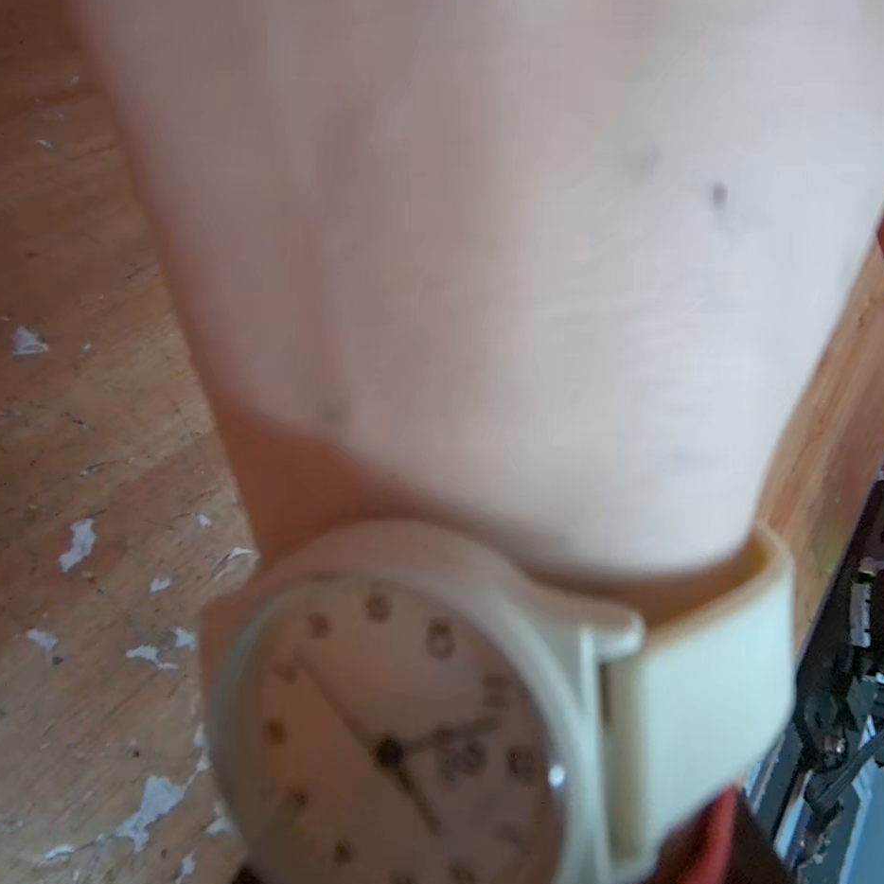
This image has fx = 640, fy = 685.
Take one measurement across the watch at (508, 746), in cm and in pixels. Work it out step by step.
True size ≈ 5.1 cm
Opposite edges: (213, 741), (766, 751)
Size in pixels = √((766 - 213)² + (751 - 741)²) = 553 px
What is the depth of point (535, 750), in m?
0.049
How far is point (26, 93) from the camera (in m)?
0.148
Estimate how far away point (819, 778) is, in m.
0.355
